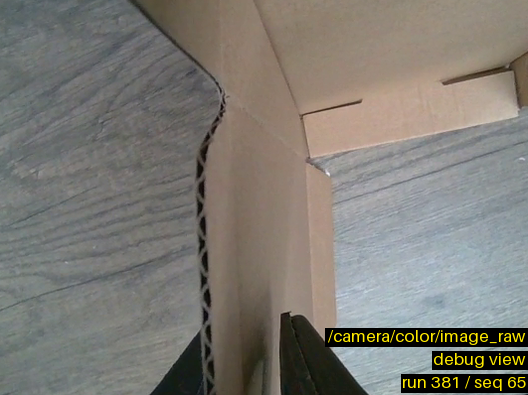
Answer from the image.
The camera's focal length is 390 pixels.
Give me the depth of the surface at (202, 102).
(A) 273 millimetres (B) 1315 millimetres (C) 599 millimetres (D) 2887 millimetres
A

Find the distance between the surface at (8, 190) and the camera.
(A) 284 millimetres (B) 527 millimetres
A

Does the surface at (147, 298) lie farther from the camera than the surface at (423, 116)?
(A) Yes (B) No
A

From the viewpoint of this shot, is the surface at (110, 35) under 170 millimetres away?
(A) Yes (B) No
B

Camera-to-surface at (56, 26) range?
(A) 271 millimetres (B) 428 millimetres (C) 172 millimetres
A

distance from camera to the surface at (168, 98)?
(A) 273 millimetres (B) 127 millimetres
A

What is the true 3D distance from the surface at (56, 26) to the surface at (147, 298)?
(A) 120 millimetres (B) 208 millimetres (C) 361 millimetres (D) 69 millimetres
B

